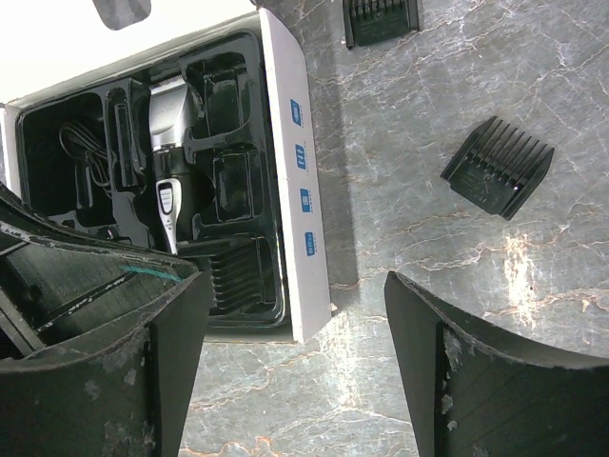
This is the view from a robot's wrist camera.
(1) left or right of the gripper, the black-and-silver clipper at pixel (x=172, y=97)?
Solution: left
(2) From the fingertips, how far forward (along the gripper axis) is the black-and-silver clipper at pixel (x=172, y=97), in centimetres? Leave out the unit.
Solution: 17.5
